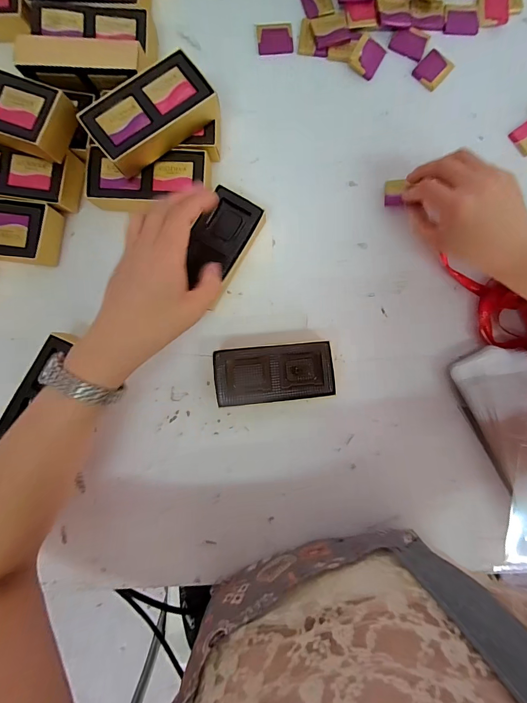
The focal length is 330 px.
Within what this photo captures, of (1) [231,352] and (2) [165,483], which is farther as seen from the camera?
(2) [165,483]

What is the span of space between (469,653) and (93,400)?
27.9cm

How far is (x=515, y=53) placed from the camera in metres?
0.325

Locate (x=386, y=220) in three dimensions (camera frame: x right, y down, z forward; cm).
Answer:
(13.5, -14.4, 33.3)

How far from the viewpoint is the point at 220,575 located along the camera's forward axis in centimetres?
35.2

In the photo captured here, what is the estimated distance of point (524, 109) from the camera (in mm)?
325

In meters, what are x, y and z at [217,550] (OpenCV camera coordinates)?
(-0.041, 0.195, 0.354)

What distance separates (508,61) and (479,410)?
40.0 centimetres

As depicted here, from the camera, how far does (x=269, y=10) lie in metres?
0.341

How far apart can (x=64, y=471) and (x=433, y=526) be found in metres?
0.342

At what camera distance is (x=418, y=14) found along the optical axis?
1.079ft

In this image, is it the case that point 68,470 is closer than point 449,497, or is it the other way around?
point 68,470

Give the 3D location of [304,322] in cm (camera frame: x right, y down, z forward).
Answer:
(4.7, -3.4, 34.6)

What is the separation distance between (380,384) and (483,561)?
20.0cm

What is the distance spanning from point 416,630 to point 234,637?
4.93 inches

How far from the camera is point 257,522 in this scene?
0.349 metres

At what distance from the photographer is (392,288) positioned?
0.334 m

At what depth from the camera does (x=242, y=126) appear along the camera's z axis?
346 millimetres

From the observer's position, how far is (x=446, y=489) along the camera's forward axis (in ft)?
1.109

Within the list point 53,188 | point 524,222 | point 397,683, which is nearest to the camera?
point 397,683

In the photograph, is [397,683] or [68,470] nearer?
[397,683]

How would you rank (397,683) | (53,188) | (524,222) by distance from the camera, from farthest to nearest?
(53,188) → (524,222) → (397,683)

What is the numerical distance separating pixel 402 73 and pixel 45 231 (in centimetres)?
41.8
